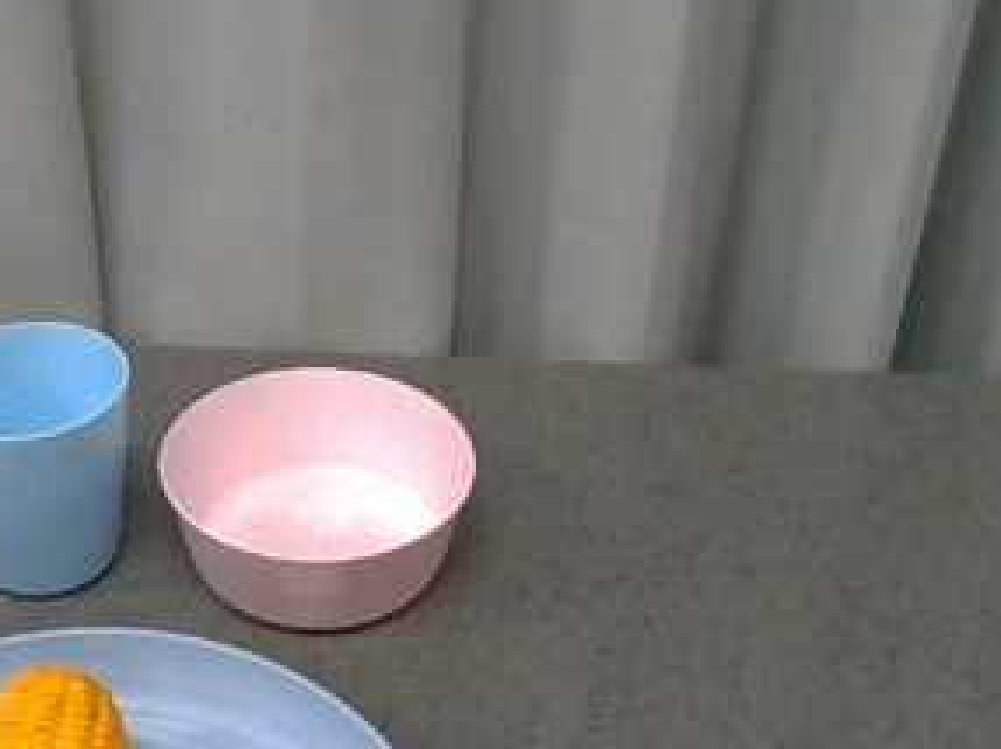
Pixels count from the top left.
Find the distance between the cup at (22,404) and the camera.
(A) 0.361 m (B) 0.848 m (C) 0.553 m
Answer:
C
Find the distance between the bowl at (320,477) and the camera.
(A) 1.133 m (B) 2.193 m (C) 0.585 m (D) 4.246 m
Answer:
C
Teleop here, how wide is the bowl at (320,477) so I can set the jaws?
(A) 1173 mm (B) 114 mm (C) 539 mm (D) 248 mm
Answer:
B
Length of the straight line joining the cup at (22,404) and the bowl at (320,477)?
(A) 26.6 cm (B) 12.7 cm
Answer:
B
